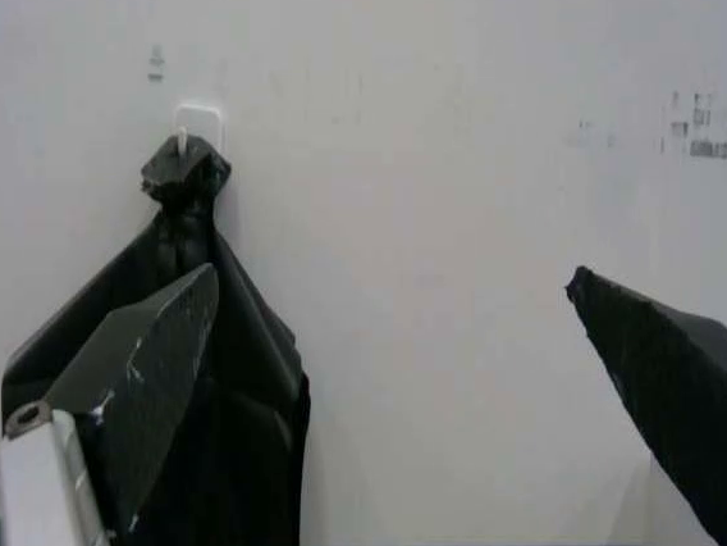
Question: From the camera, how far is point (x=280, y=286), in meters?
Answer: Around 0.426 m.

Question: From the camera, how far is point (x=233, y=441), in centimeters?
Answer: Around 36.6 cm.

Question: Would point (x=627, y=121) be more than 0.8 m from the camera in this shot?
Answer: Nope.

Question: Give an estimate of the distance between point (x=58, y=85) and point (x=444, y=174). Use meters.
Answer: Around 0.411 m.

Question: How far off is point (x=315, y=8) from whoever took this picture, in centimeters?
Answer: Around 42.9 cm.

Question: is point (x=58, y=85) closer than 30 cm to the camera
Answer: Nope.

